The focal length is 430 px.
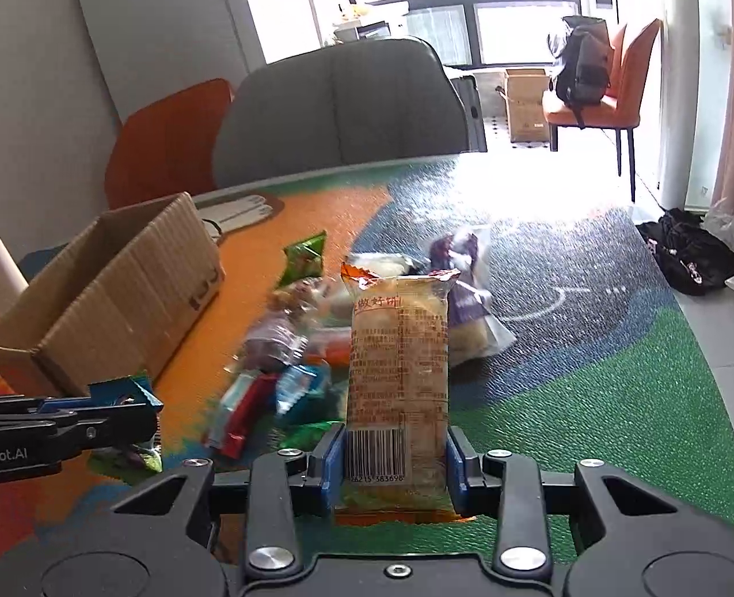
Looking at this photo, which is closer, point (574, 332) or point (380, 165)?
point (574, 332)

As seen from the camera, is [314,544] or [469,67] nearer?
[314,544]

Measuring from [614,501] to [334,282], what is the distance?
0.27 metres

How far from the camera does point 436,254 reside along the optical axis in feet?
1.07

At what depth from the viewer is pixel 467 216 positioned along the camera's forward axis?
16.22 inches

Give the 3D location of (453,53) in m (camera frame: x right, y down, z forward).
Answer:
(0.600, -1.830, 2.773)

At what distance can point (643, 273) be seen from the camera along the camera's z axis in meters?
0.29

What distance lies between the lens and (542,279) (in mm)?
317

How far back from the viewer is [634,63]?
1303mm

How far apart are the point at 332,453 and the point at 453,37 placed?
3.29 meters

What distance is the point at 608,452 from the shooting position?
0.640ft

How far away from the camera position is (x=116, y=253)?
1.421 ft

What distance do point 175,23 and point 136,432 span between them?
112.2 centimetres

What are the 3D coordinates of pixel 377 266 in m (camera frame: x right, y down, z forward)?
(0.008, -0.025, 0.331)

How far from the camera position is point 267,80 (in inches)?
28.91

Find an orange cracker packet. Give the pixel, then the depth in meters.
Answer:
(398, 366), 0.136 meters

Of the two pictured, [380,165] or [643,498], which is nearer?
[643,498]

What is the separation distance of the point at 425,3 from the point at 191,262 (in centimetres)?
307.4
